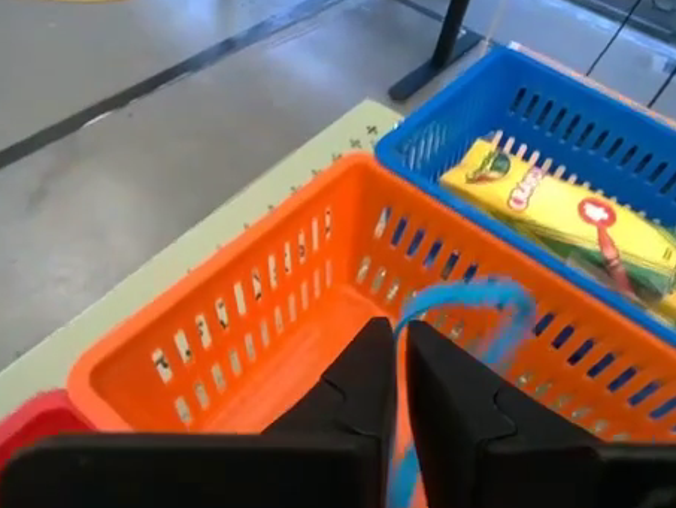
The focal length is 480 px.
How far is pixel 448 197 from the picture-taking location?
0.446 ft

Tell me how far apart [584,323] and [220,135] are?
1461 mm

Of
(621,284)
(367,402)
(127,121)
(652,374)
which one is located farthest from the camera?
(127,121)

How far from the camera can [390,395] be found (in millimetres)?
71

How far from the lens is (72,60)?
1.597 metres

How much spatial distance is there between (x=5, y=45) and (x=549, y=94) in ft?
6.314

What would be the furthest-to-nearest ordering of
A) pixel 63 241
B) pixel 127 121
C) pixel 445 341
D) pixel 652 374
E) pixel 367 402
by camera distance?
pixel 127 121
pixel 63 241
pixel 652 374
pixel 445 341
pixel 367 402

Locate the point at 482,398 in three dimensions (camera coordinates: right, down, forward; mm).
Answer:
(21, 21, 68)

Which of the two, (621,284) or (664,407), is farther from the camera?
(621,284)

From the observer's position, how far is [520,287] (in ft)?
0.446

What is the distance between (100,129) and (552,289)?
153.9 centimetres

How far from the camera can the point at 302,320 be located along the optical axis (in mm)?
172

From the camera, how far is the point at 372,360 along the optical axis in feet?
0.269

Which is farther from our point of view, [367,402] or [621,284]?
[621,284]

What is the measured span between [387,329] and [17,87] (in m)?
1.778

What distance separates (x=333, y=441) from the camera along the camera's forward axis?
0.036 m

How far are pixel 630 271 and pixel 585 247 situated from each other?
19 mm

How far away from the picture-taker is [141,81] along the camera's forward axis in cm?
158.5

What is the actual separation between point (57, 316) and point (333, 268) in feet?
3.550

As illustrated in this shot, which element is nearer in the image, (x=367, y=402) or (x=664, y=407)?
(x=367, y=402)

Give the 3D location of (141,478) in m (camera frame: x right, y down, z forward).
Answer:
(-0.015, 0.017, 0.037)

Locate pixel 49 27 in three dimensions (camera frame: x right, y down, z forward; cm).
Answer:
(-100.4, -78.9, 169.4)

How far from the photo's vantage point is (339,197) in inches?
5.93
